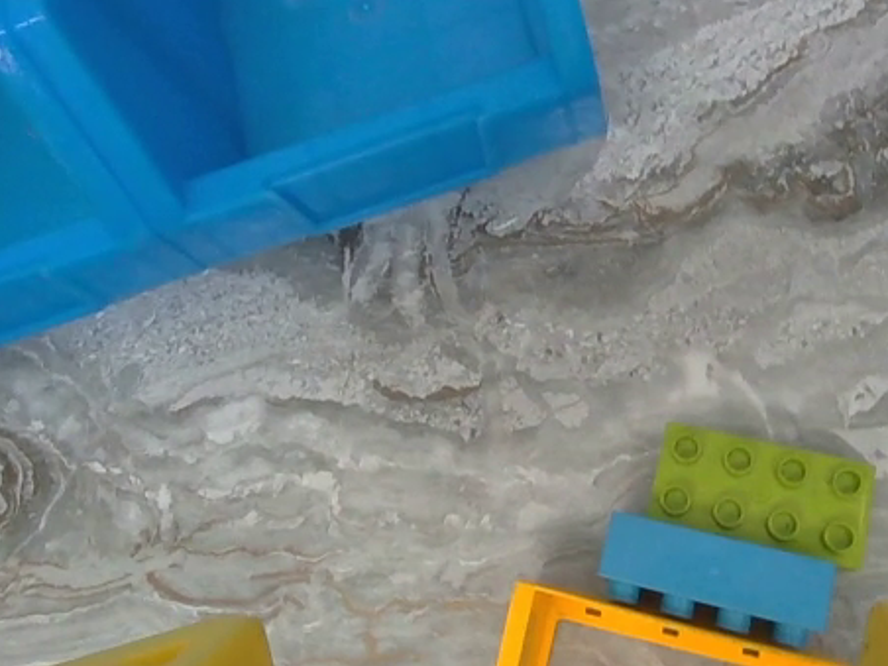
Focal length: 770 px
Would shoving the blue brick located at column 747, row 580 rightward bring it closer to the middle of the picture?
no

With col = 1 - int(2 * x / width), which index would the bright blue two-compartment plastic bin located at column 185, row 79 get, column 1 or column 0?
column 1

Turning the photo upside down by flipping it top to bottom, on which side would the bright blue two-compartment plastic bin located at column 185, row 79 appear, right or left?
left

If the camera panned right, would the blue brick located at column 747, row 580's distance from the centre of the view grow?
no

